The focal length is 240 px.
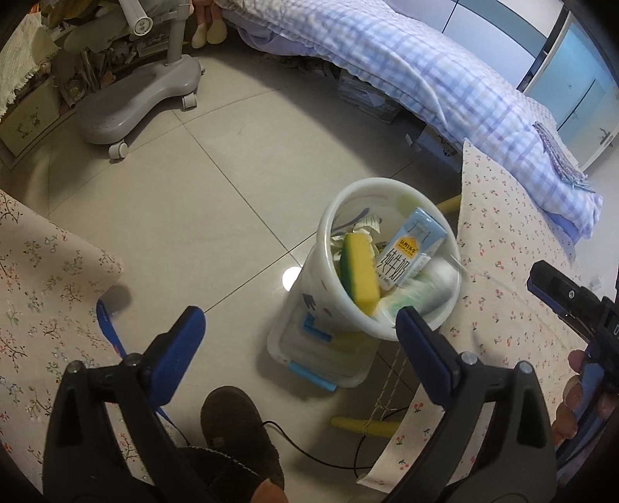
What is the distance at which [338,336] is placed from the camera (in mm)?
372

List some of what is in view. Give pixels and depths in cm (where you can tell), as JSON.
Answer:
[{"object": "white trash bin", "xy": [336, 216]}, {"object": "yellow sponge", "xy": [362, 271], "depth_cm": 23.3}, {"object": "blurred white bottle", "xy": [429, 286], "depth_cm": 26.8}, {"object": "floral cloth", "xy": [42, 294]}, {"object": "blue milk carton", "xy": [410, 247], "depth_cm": 26.2}]

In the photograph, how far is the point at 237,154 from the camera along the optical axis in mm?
644

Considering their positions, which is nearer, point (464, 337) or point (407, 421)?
point (407, 421)

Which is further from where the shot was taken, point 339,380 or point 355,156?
point 355,156

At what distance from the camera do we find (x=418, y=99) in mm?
478

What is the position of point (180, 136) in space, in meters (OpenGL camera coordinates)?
(-0.389, 0.347, -0.646)

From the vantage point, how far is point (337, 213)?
11.46 inches

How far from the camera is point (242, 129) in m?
0.695

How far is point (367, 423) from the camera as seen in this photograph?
307 mm

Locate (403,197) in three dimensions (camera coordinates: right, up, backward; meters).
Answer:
(0.134, 0.060, -0.286)

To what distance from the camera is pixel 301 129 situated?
732 mm

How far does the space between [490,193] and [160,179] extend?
77.8 centimetres

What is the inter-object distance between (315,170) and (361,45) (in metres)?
0.421

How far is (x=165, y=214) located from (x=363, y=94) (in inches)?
32.45

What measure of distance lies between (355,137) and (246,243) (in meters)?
0.540

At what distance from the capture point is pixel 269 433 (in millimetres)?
375
